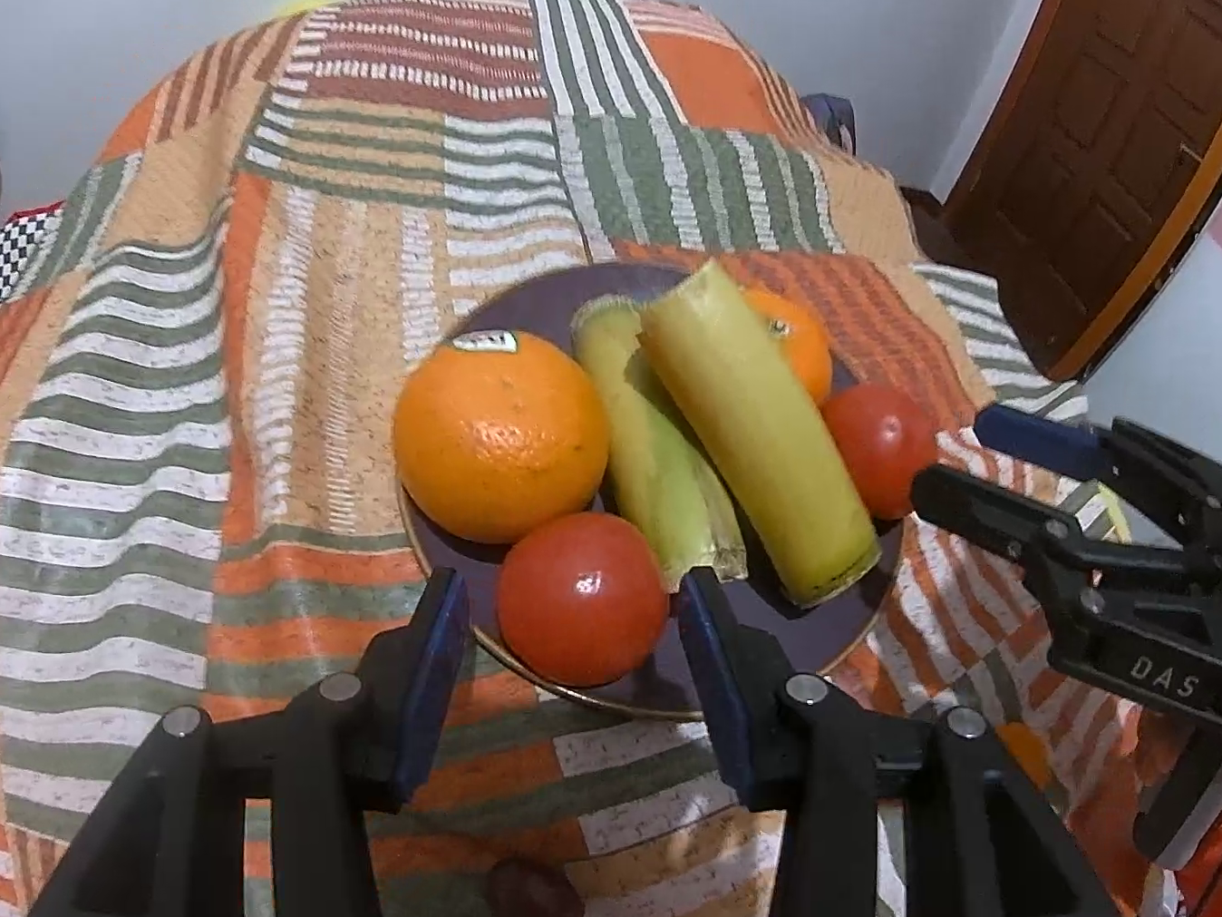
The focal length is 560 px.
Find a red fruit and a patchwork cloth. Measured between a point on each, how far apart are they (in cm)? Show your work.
Red fruit: pixel (582, 606), depth ≈ 13.1 cm
Patchwork cloth: pixel (139, 503), depth ≈ 16.4 cm
Difference in the image plane ≈ 16.9 cm
Depth difference = 16.4 - 13.1 = 3.3 cm
Straight-line distance = √(difference in the image plane² + depth difference²) = √(16.9² + 3.3²) = 17.2 cm
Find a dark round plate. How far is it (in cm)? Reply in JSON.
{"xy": [819, 634], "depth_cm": 16.5}
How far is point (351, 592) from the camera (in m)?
0.156
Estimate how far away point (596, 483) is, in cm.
16.3
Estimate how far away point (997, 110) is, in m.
1.269
